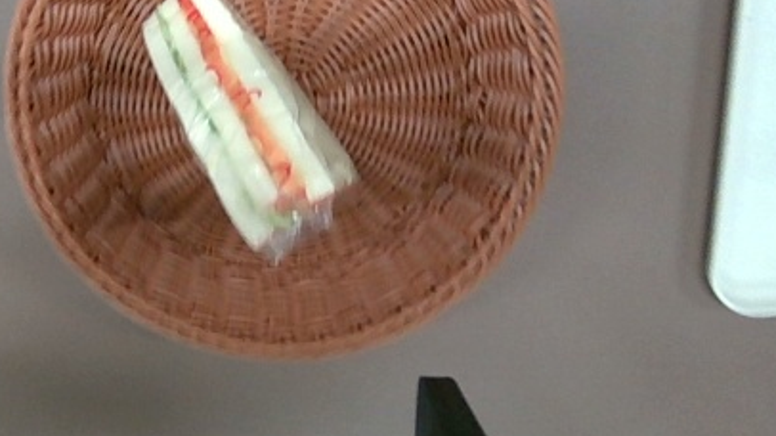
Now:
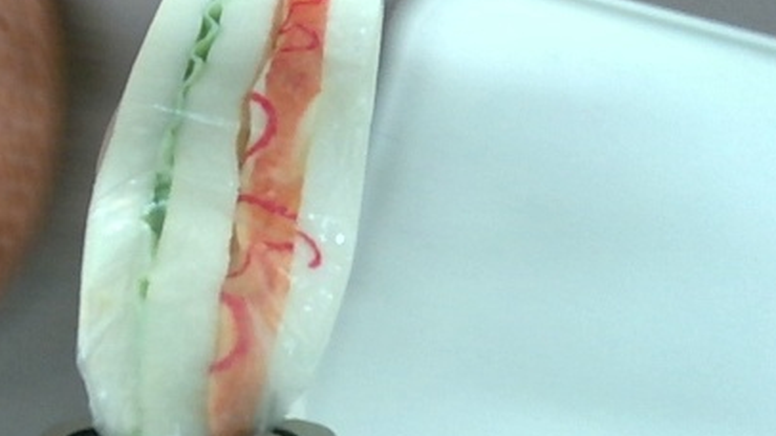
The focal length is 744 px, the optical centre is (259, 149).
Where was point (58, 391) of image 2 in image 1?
[542, 279]
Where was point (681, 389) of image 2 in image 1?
out of view
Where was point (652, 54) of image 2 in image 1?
out of view
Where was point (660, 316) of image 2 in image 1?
out of view
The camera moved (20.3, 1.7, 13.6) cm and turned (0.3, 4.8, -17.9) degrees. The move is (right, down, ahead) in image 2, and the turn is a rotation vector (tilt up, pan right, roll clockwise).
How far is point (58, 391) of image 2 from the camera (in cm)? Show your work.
In image 1: (542, 279)
Lens distortion: small
With the camera's turn undone = (542, 279) rotated by (-0.3, -4.8, 17.9) degrees = (422, 349)
Disparity in x = 422 − 58 = 364 px
Pixels from centre = 422 − 259 = 163 px
Depth = (focal length × move right − pixels from centre × move ahead) / disparity = (744 × 20.3 − 163 × 13.6) / 364 = (15103.2 − 2216.8) / 364 = 12886.4 / 364 = 35.4 cm
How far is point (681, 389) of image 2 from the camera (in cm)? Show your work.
In image 1: out of view, so can't triangulate
Estimated depth ≈ 33.8 cm
